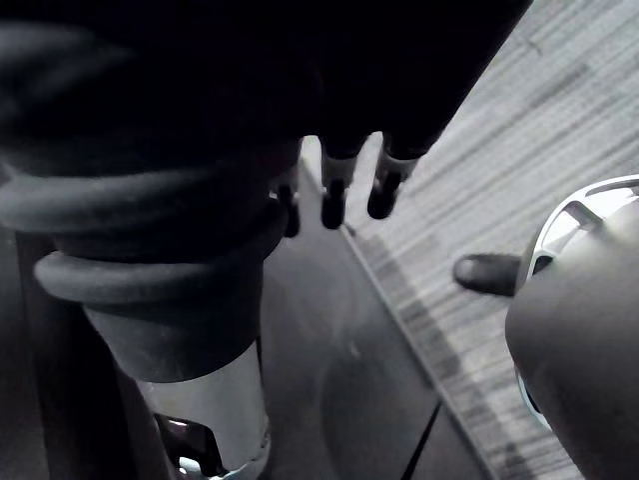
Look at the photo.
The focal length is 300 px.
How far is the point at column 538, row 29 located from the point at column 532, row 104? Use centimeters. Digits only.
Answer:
13.5
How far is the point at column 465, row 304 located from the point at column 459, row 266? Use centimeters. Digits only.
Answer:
6.8
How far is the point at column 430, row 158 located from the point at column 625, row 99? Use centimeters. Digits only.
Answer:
28.9
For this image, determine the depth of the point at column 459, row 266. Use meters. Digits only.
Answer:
0.543
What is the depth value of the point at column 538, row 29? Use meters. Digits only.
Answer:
0.523
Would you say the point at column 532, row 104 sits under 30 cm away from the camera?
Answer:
No.
